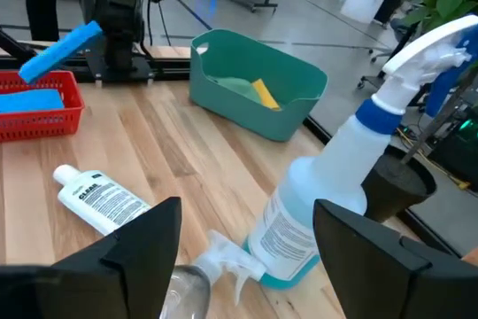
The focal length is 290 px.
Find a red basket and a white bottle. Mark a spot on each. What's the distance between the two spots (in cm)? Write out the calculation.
Red basket: pixel (6, 127), depth ≈ 40.0 cm
White bottle: pixel (103, 203), depth ≈ 35.0 cm
Gap across the image ≈ 18.5 cm
Depth gap = 40.0 − 35.0 = 5.0 cm
Straight-line distance = √(gap across the image² + depth gap²) = √(18.5² + 5.0²) = 19.2 cm
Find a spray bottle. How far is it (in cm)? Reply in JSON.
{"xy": [325, 176], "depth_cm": 26.5}
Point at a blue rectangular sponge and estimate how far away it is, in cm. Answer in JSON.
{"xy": [34, 100], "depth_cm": 44.6}
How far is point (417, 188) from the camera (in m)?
0.446
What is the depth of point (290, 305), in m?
0.352
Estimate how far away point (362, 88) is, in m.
3.391
